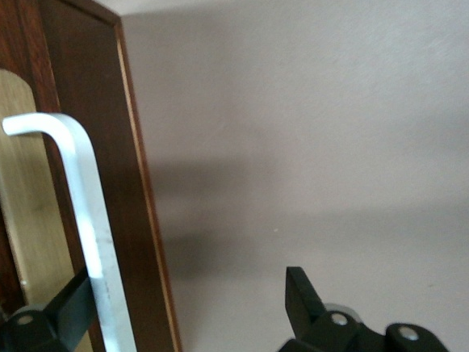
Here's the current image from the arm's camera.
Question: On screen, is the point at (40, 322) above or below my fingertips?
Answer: below

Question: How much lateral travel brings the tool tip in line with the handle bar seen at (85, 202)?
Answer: left by 3.9 centimeters

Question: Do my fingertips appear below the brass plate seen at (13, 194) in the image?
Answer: yes

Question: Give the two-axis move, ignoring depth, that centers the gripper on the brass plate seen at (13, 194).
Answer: left by 7.4 centimeters; up by 5.2 centimeters

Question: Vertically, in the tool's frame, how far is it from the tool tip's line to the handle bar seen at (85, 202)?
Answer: up by 5.1 centimeters

